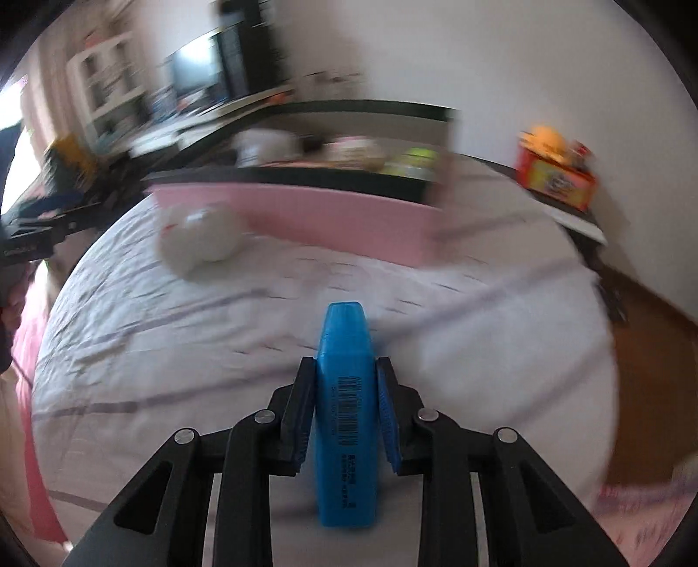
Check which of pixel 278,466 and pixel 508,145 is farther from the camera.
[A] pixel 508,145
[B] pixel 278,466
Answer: A
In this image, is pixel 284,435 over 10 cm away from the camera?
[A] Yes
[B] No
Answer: B
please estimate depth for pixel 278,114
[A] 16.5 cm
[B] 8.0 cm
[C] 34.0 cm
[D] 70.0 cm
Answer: C
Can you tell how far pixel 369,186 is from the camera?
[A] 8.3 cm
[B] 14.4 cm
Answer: B
